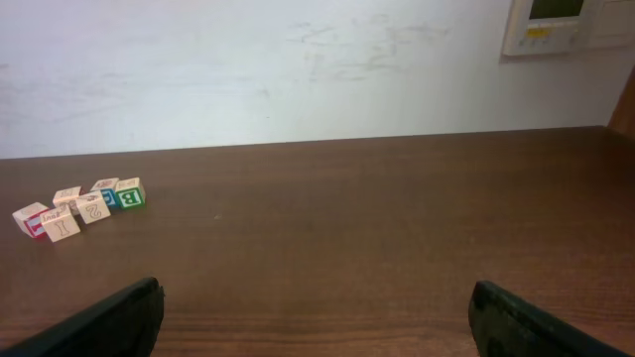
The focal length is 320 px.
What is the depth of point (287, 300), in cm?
30.2
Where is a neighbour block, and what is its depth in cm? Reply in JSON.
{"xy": [25, 216], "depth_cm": 39.5}
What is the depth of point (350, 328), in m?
0.272
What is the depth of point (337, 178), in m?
0.496
